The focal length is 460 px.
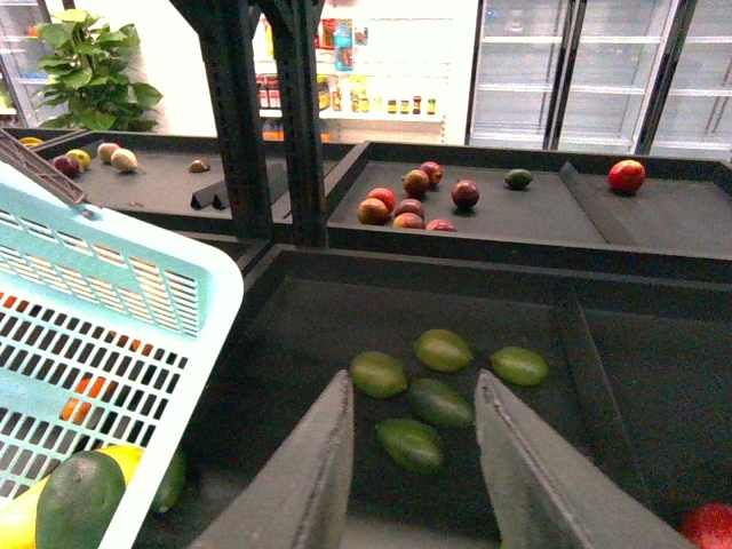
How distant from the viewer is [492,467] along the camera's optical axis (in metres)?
0.09

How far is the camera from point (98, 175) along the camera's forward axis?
4.999 ft

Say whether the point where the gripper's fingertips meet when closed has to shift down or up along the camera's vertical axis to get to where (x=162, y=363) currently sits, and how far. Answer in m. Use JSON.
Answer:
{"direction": "down", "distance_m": 0.062}

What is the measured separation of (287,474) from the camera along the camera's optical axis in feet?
0.23

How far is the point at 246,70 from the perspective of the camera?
83.2 centimetres

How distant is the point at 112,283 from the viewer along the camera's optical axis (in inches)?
15.62

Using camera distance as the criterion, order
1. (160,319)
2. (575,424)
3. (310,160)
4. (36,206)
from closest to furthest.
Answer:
1. (36,206)
2. (160,319)
3. (575,424)
4. (310,160)

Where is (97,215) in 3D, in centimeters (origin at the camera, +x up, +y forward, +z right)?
(4.5, 31.8, -18.9)

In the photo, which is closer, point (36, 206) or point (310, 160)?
point (36, 206)

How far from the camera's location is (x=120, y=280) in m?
0.39

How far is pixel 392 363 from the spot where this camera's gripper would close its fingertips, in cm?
59.1

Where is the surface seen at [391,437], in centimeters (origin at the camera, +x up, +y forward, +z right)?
(-19.7, 56.8, 3.1)

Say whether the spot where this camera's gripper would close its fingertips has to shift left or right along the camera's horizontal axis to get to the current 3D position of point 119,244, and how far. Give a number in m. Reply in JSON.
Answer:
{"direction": "left", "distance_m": 0.188}

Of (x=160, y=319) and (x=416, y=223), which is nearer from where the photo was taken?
(x=160, y=319)

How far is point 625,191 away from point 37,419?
4.506 ft

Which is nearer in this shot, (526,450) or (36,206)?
(526,450)

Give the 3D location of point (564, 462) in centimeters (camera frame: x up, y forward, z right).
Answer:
(-2.8, 7.0, 3.1)

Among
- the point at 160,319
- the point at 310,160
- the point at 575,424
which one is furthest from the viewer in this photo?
the point at 310,160

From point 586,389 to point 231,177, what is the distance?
0.75 m

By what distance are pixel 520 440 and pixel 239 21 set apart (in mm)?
894

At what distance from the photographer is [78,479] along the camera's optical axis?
34.5 cm

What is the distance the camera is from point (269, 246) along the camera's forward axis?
0.98 metres

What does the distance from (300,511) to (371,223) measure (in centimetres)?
104.9

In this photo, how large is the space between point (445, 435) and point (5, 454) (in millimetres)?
483

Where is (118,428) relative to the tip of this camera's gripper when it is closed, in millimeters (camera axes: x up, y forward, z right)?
(-125, 349, -255)

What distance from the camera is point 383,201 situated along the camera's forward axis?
3.772 feet

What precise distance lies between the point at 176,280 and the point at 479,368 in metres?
0.51
